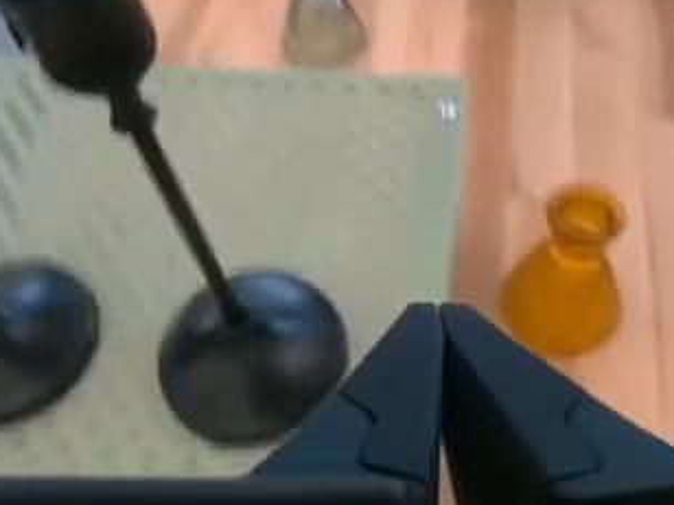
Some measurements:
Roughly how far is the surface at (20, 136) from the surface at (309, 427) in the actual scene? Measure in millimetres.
333 millimetres
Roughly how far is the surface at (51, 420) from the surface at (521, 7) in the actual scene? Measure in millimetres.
488 millimetres
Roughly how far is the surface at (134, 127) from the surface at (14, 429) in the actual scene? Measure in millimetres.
161 millimetres
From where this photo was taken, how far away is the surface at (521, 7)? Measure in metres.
0.582 metres
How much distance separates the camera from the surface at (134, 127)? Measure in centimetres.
16.4 centimetres
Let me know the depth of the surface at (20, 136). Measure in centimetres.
35.5 centimetres
